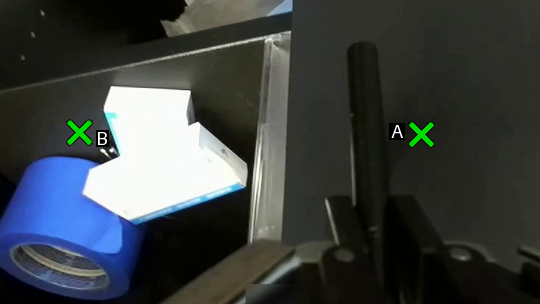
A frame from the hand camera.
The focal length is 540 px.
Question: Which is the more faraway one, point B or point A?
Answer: point B

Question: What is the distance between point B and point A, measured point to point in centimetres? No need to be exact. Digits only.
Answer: 28

